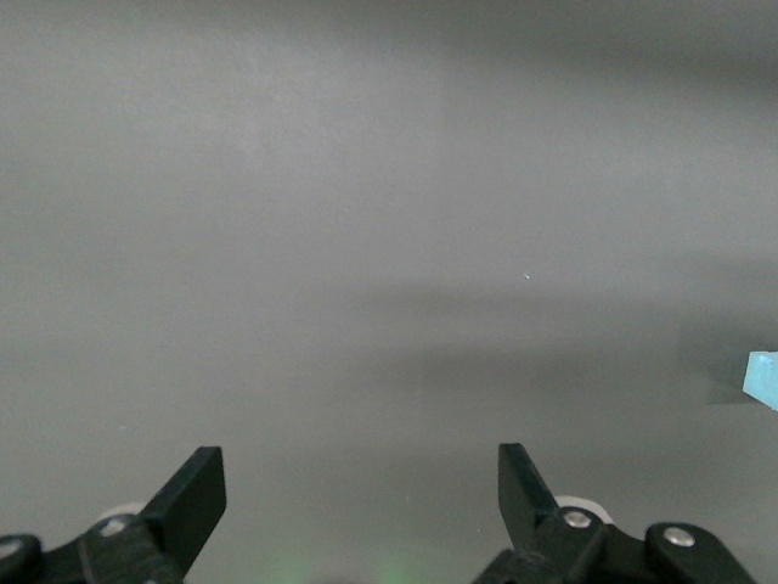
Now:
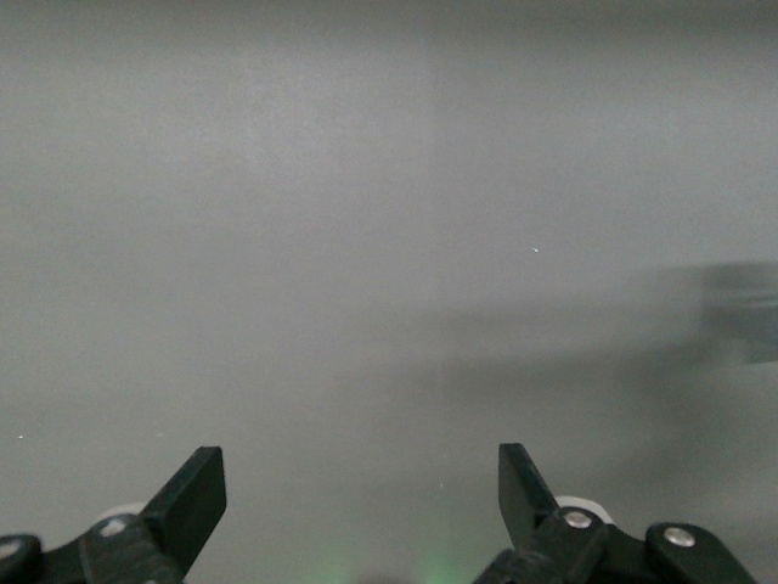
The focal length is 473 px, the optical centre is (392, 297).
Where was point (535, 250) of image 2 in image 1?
[526, 275]
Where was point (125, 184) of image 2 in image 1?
[108, 163]
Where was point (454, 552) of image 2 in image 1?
[413, 561]
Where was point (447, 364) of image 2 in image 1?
[427, 379]
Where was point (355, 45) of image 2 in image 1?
[369, 47]
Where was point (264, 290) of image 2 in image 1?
[248, 289]
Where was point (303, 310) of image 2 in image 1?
[286, 313]
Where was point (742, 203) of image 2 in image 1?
[726, 251]
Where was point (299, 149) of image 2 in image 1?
[299, 148]
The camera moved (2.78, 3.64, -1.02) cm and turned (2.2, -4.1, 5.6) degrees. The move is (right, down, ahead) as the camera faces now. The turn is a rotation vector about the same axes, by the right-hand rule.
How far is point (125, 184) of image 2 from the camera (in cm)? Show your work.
Match in image 1: (108, 163)
Lens distortion: small
Without the rotation = (108, 163) rotated by (-2.2, 4.1, -5.6) degrees = (144, 213)
Shift in y = 213 - 184 = 29 px
Pixels from centre = 213 - 297 = -84 px
Depth = (focal length * move down - pixels from centre * move ahead) / shift = (473 * 3.64 - (-84) * (-1.02)) / 29 = (1721.72 - 85.68) / 29 = 1636.04 / 29 = 56.4 cm
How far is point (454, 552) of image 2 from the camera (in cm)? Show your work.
Match in image 1: (413, 561)
Lens distortion: small
Without the rotation = (413, 561) rotated by (-2.2, 4.1, -5.6) degrees = (475, 582)
Shift in y = 582 - 552 = 30 px
Pixels from centre = 582 - 297 = 285 px
Depth = (focal length * move down - pixels from centre * move ahead) / shift = (473 * 3.64 - 285 * (-1.02)) / 30 = (1721.72 - (-290.7)) / 30 = 2012.42 / 30 = 67.1 cm
